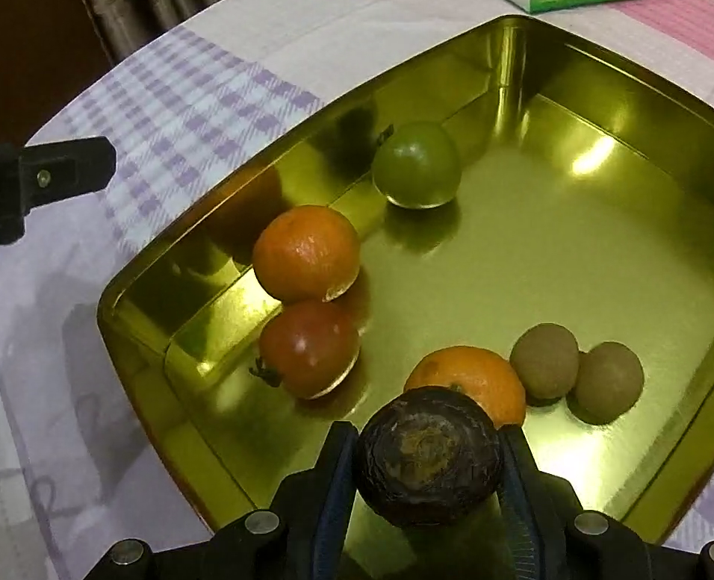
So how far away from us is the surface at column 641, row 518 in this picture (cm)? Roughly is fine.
10
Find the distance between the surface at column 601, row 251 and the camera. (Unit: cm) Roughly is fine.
17
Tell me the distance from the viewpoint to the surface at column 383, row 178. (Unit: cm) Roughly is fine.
18
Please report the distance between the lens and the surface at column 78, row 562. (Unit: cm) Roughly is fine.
15
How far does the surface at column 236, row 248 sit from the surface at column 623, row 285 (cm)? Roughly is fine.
16
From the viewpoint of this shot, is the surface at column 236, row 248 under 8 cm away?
No.
